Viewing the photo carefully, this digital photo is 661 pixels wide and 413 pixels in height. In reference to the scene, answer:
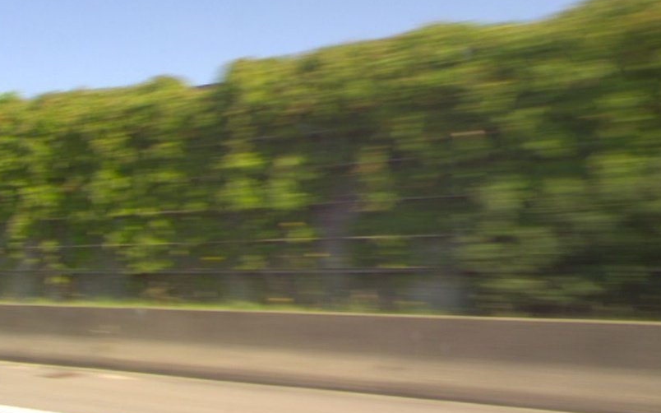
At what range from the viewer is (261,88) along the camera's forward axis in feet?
41.8

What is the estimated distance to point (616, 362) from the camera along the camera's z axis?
25.6 feet

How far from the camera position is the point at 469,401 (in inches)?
336

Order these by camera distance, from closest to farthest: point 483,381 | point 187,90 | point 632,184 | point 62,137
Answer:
point 483,381 < point 632,184 < point 187,90 < point 62,137

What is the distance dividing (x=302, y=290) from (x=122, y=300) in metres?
4.20

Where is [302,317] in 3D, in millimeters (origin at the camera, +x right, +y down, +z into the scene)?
(-349, 1352, 10219)

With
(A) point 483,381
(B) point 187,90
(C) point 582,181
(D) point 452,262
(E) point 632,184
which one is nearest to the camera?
(A) point 483,381

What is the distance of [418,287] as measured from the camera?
1145cm

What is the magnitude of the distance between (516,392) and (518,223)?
2.72 metres

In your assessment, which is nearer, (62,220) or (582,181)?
(582,181)

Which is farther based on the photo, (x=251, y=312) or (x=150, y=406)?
(x=251, y=312)

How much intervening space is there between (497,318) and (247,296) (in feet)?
18.5

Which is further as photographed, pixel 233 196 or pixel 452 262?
pixel 233 196

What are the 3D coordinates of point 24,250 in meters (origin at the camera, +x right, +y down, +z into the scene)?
(-6.20, 0.88, 16.91)

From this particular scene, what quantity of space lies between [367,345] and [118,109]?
7249 mm

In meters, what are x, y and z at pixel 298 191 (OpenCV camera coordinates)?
(-0.47, -0.22, 12.37)

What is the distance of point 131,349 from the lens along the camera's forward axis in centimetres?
1190

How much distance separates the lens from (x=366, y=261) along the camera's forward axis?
11.8 m

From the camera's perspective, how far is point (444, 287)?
1121 centimetres

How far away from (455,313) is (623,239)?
110 inches

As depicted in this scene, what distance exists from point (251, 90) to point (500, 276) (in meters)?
5.03

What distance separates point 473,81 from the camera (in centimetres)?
1042

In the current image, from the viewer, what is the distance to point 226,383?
34.1ft
